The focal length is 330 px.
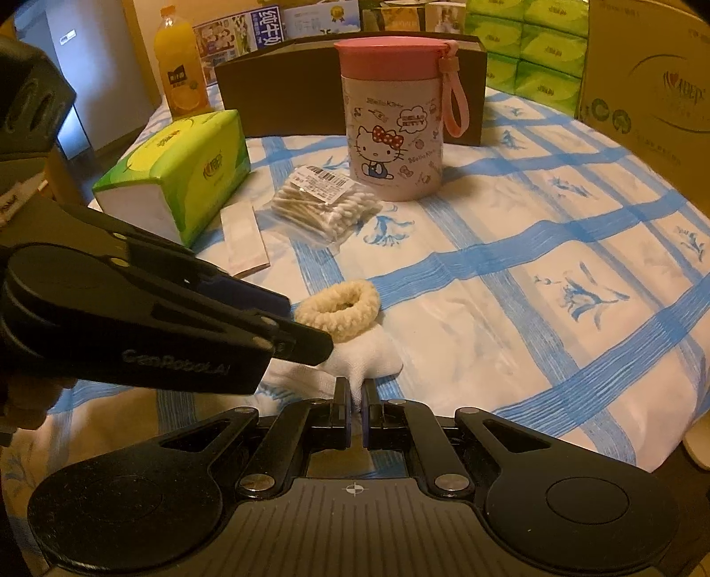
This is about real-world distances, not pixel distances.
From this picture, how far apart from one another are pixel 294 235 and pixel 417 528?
0.768 ft

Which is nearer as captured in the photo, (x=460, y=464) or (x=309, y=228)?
(x=460, y=464)

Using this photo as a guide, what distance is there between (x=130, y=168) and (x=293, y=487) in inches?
10.86

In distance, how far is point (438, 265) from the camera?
0.221 meters

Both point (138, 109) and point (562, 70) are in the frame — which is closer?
point (562, 70)

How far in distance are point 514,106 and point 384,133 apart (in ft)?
1.275

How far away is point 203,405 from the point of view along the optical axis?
16.8 centimetres

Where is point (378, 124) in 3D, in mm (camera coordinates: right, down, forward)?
(18, -138, 226)

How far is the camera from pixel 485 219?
249mm

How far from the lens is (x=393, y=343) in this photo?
0.185m

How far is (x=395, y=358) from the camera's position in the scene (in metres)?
0.172

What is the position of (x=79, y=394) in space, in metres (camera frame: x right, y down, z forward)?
(-0.202, 0.065, 0.175)

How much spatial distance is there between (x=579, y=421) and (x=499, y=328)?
74 millimetres

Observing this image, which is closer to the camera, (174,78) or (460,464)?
(460,464)

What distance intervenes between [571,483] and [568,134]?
1.675 ft

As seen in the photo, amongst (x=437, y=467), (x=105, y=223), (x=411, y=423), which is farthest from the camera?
(x=105, y=223)

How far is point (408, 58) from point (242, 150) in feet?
0.641

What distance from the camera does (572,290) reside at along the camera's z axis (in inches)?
7.67

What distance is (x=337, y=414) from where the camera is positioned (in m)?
0.105

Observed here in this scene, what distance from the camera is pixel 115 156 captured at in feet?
6.889

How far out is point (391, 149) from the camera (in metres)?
0.239

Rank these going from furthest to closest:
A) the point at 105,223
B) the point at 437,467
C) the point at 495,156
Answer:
the point at 495,156, the point at 105,223, the point at 437,467

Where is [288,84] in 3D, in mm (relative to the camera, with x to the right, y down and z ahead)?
(-81, -269, 333)
